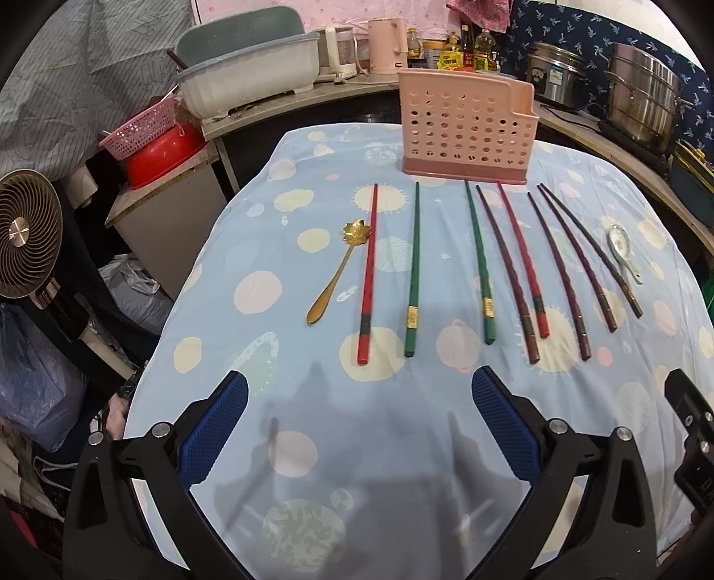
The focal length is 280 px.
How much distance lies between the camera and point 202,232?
688mm

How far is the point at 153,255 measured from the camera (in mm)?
637

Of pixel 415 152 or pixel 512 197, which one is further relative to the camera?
pixel 415 152

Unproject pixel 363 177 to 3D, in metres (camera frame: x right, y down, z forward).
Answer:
(0.008, -0.153, 0.354)

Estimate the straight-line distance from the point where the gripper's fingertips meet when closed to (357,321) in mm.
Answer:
82

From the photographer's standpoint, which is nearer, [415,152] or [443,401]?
[443,401]

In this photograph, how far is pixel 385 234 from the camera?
275 millimetres

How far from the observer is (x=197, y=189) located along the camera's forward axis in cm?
60.1

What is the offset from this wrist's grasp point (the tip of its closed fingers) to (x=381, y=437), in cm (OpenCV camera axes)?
(1.5, 5.7, 2.1)

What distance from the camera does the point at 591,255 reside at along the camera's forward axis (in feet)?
0.748

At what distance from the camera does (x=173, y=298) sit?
77.5cm

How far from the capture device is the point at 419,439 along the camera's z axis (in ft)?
0.489

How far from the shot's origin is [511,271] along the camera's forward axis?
22.4 cm

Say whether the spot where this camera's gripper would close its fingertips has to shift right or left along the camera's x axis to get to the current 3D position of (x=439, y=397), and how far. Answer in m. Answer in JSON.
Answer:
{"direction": "right", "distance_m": 0.054}

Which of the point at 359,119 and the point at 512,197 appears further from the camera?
the point at 359,119

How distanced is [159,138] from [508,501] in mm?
973

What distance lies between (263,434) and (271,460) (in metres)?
0.019

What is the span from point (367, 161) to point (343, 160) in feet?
0.126

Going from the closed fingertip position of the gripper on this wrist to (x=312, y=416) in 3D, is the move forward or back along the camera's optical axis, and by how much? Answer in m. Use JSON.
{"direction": "forward", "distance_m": 0.033}

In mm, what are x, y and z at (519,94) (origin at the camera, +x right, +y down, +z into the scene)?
(229, -275, 264)

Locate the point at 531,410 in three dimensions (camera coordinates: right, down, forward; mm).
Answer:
(59, 41, 73)

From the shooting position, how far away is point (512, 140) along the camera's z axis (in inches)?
11.01

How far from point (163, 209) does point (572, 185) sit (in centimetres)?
90.1

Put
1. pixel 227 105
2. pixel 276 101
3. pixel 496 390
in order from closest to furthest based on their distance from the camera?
pixel 496 390, pixel 227 105, pixel 276 101

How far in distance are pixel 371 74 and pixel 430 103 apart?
800 millimetres

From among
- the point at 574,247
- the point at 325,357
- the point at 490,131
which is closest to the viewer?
the point at 325,357

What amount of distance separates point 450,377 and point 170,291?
2.919ft
